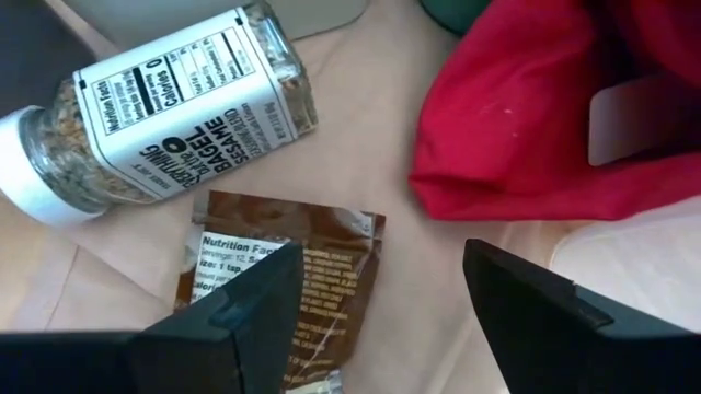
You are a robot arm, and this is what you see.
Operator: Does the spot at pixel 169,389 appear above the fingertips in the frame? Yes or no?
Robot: No.
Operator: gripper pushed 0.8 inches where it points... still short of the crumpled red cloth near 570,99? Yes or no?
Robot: Yes
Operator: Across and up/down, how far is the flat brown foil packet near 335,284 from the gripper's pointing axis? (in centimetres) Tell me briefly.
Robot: Move the gripper 1.6 centimetres left and 2.3 centimetres down.
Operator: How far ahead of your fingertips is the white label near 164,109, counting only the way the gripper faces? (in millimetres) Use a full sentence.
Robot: To be level with the white label near 164,109, the gripper must still advance 26 millimetres.
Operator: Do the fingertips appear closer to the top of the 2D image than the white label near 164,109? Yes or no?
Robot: No.
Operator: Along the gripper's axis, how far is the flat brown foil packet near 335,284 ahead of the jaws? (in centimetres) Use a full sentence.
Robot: Depth-wise, along the approach, the flat brown foil packet near 335,284 lies in front of the fingers by 2.0 centimetres.
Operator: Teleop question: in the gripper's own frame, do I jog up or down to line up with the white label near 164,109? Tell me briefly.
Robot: Shift up.
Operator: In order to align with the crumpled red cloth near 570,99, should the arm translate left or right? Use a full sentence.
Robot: Horizontally, the crumpled red cloth near 570,99 is offset from the gripper to the right.
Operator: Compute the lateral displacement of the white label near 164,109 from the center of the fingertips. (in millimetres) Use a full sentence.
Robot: In the left-right direction, the white label near 164,109 is displaced from the claw by 73 millimetres left.
